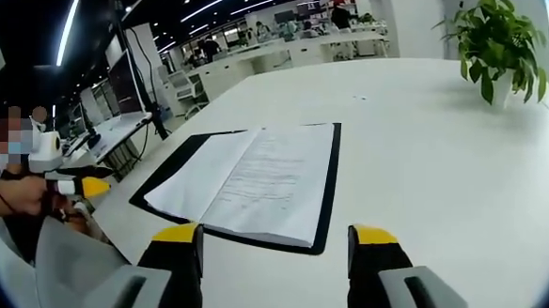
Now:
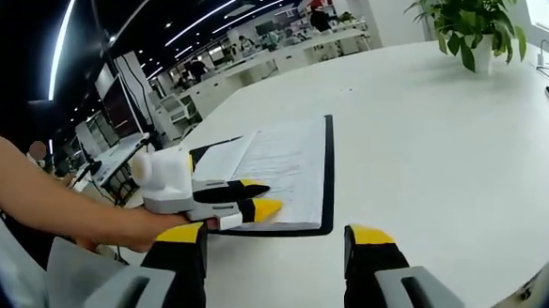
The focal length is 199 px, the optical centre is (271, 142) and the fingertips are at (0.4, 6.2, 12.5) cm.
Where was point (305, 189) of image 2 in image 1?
[302, 202]
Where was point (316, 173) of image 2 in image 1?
[316, 185]
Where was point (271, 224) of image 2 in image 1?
[264, 234]
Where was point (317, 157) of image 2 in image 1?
[319, 168]
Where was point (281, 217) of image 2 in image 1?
[275, 228]
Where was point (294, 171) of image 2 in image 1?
[294, 180]
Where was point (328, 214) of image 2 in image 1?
[322, 232]
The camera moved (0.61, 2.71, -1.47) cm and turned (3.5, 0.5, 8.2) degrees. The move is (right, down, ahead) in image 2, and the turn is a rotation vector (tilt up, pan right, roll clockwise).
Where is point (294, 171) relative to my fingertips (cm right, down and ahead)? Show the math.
Match in image 1: (294, 180)
Lens distortion: small
With the camera's turn undone = (294, 180) rotated by (-3.5, -0.5, -8.2) degrees = (299, 189)
Shift in y = 189 - 171 = 18 px
Pixels from centre = 189 - 142 = 47 px
Depth = (focal length × move down - pixels from centre × move ahead) / shift = (199 × 2.71 - 47 × (-1.47)) / 18 = (539.29 - (-69.09)) / 18 = 608.38 / 18 = 33.8 cm
Right of the camera = (x - centre x) × depth / focal length = (294 - 271) × 33.8 / 199 = 3.9 cm
Down from the camera = (y - centre y) × depth / focal length = (171 - 142) × 33.8 / 199 = 4.9 cm
From the fingertips = (right, down, depth) - fingertips = (3.9, 4.9, 33.8) - (0.4, 6.2, 12.5) = (3.5, -1.3, 21.3) cm
Between the fingers? no
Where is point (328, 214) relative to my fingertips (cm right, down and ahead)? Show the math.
Match in image 1: (322, 232)
Lens distortion: too large to triangulate
Depth ≈ 24.1 cm
Right of the camera ≈ 7.5 cm
Down from the camera ≈ 9.5 cm
From the fingertips = (right, down, depth) - fingertips = (7.5, 9.5, 24.1) - (0.4, 6.2, 12.5) = (7.1, 3.3, 11.6) cm
Between the fingers? no
